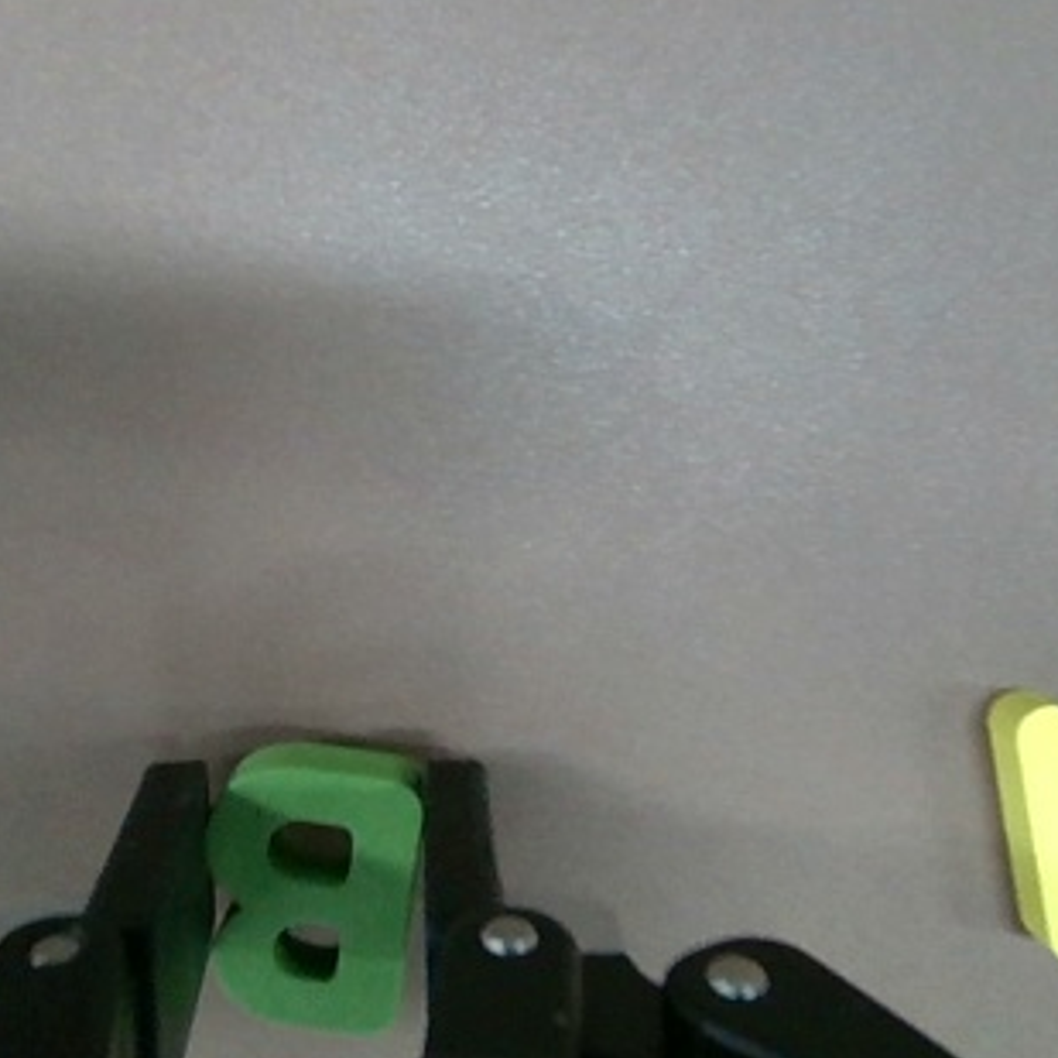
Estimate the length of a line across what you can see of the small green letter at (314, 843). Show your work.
Actual size ≈ 3.2 cm
Edge pixels: (293, 1021), (326, 746)
Size in pixels = √((326 − 293)² + (1021 − 746)²) = 277 px
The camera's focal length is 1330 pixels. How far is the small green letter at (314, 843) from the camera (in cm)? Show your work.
Depth = focal length × actual size ÷ size in pixels = 1330 × 3.2 ÷ 277 = 15.4 cm
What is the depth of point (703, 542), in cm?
16.8
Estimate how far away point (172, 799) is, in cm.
14.9
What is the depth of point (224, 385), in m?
0.16
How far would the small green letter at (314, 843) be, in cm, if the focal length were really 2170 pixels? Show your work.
Depth = focal length × actual size ÷ size in pixels = 2170 × 3.2 ÷ 277 = 25.1 cm
